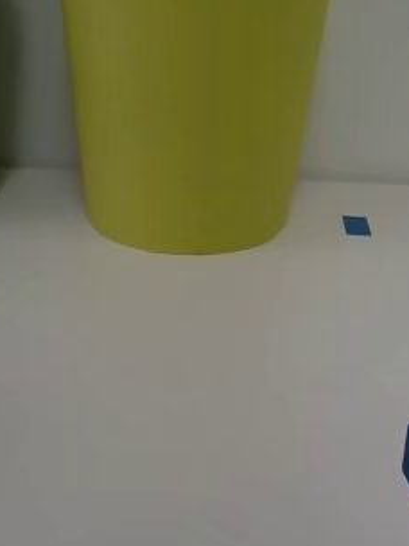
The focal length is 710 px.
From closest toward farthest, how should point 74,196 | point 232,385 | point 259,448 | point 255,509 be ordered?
point 255,509 → point 259,448 → point 232,385 → point 74,196

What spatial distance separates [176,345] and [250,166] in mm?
145

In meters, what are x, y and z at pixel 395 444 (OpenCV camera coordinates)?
(0.085, 0.077, 0.327)

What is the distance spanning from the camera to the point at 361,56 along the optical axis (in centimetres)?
59.8

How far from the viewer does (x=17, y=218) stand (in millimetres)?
542

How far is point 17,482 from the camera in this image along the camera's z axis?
0.954 feet

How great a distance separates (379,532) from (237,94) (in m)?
0.267

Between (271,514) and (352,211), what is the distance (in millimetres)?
343

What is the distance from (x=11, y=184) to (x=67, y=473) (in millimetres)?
370

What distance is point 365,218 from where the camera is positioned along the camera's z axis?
0.570 metres

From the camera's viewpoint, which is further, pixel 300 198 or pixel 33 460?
pixel 300 198

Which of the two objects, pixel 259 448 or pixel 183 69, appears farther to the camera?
pixel 183 69

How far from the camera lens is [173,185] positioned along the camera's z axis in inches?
18.41

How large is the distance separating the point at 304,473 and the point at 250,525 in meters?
0.039

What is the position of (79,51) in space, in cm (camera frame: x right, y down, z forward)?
(-8.2, -14.7, 45.5)

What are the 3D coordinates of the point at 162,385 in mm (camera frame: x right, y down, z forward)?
(-22, 56, 357)

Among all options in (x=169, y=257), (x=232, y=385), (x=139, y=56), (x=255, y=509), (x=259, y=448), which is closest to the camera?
(x=255, y=509)

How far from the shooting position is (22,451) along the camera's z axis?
1.005 ft

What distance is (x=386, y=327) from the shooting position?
0.418m

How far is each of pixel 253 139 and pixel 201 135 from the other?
36 millimetres

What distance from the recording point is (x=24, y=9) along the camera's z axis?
22.87 inches

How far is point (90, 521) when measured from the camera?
10.83 inches
